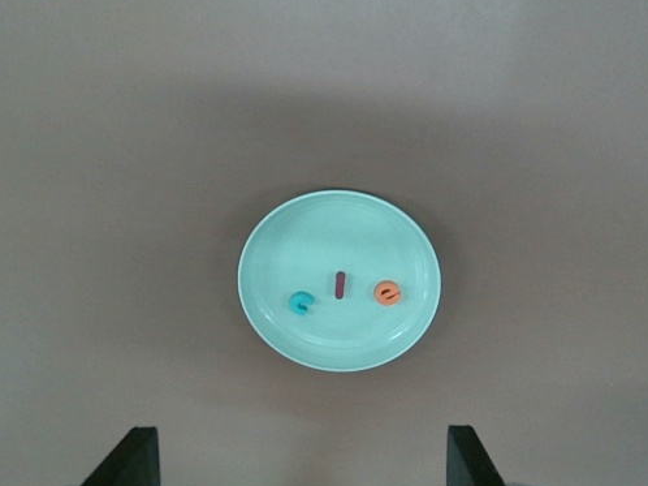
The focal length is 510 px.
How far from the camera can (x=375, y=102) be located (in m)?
0.45

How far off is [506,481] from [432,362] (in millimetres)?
201

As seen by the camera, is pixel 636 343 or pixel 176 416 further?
pixel 176 416

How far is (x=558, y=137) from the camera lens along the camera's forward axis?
444mm

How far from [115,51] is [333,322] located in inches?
12.89

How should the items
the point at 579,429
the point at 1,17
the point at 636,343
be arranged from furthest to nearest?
the point at 579,429 → the point at 636,343 → the point at 1,17

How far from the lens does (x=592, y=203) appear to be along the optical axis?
0.47 meters

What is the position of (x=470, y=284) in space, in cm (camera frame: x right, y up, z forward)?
(14.8, -4.2, 50.7)

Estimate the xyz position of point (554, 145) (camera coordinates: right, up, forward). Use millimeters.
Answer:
(207, 88, 447)

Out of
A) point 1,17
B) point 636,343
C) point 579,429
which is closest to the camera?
point 1,17

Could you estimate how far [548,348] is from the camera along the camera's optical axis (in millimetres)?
528

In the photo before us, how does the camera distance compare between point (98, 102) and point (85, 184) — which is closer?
point (98, 102)

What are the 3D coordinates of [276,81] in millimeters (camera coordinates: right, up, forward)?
(-42, 142, 444)

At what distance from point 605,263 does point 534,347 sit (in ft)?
0.37

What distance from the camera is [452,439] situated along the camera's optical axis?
0.459ft

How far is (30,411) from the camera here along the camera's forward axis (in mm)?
615

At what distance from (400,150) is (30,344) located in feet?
1.52

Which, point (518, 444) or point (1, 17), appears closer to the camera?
point (1, 17)

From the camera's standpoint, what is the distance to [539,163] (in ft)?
1.49

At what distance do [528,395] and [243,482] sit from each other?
0.37 metres

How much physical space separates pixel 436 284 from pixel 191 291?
25.2 centimetres

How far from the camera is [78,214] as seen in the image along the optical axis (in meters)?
0.51

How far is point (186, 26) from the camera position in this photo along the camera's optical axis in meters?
0.43
